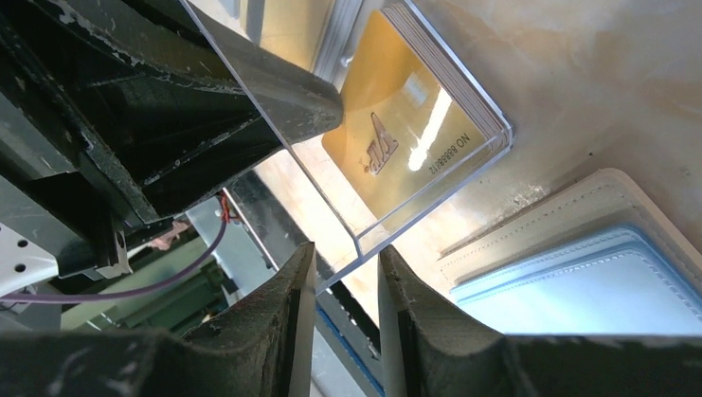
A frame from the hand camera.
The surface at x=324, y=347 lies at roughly 47.3 cm from the camera.
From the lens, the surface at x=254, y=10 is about 19.2 cm away.
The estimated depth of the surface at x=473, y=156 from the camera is 12.7 cm.
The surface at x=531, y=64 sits 10.5 cm from the camera.
